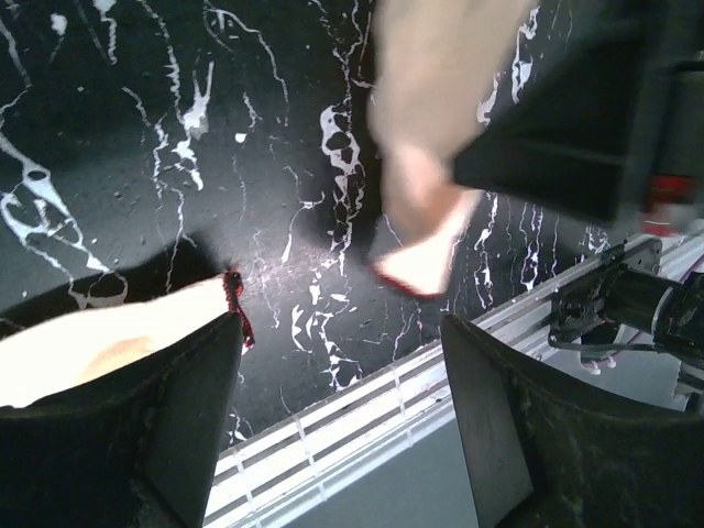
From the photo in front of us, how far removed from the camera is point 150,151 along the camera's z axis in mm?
216

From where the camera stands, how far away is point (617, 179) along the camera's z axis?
0.15m

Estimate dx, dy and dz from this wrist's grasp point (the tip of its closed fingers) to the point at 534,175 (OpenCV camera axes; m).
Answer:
(0.077, -0.056, 0.023)

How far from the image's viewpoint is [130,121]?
0.21m

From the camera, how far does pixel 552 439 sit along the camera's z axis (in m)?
0.07

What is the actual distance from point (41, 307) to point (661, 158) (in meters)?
0.27

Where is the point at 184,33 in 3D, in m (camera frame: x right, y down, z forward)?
(-0.078, -0.114, 0.208)

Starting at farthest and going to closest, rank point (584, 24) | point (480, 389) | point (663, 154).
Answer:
point (584, 24), point (663, 154), point (480, 389)

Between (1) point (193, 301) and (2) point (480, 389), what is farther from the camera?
(1) point (193, 301)

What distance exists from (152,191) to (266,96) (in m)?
0.08

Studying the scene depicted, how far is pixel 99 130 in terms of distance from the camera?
0.662ft

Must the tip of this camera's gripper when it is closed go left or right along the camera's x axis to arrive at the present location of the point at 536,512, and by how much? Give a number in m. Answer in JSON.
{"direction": "right", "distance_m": 0.036}

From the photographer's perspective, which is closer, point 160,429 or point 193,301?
point 160,429

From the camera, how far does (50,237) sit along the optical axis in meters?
0.20

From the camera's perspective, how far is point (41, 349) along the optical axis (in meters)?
0.20

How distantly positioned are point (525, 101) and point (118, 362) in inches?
8.87

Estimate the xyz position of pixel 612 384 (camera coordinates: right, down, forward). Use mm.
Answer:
(364, 158, 579)

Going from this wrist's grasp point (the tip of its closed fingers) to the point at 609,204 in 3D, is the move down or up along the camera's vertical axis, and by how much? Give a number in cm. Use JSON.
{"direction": "up", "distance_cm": 4.1}

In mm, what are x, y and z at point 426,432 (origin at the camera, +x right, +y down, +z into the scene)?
(77, 154, 400)

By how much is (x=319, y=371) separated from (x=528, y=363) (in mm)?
232

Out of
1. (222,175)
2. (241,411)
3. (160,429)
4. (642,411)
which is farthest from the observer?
(241,411)

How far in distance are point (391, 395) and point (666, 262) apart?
45.1cm

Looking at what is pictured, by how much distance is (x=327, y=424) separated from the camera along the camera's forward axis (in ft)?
1.10

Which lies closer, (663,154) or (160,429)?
(160,429)

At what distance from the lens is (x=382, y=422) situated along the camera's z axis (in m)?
0.37

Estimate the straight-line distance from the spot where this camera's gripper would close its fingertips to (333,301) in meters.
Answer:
0.15

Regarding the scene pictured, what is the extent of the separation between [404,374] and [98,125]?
0.28 m
